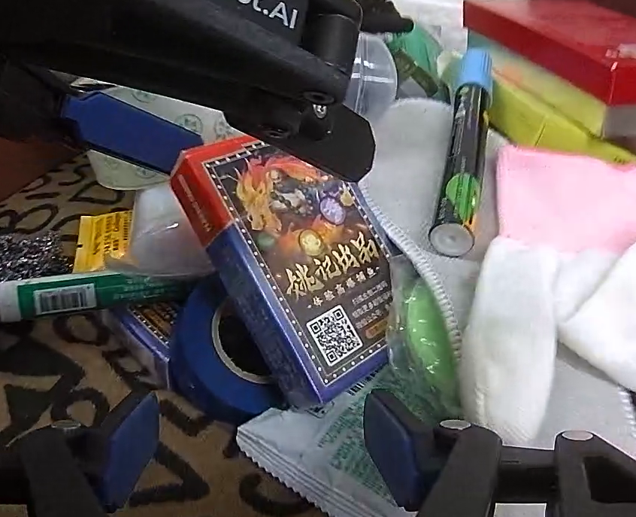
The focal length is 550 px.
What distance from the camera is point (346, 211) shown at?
0.656ft

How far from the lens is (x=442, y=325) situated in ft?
0.586

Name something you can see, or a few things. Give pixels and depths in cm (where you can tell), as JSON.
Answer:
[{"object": "green tube", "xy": [85, 292], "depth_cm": 20.9}, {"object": "blue tape roll", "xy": [220, 357], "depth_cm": 19.2}, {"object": "letter-patterned cloth", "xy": [25, 418]}, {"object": "white sachet", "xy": [325, 455], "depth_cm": 17.3}]

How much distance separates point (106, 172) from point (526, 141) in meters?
0.192

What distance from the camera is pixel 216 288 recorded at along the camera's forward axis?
0.674 ft

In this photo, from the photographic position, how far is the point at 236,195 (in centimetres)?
17.9

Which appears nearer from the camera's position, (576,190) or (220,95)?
(220,95)

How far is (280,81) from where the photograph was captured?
0.298ft

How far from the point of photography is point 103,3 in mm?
69

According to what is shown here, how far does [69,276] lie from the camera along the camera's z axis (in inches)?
8.18

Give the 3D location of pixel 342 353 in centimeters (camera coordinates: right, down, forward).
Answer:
(0.8, 3.0, 17.8)

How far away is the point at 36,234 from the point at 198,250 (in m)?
0.141

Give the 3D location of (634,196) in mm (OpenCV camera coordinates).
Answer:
(129, -25, 201)

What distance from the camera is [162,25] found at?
0.075m

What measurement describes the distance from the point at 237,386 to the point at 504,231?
0.108 meters

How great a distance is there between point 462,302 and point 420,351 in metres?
0.021

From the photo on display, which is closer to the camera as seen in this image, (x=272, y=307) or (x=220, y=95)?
(x=220, y=95)

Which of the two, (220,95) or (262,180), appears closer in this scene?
(220,95)
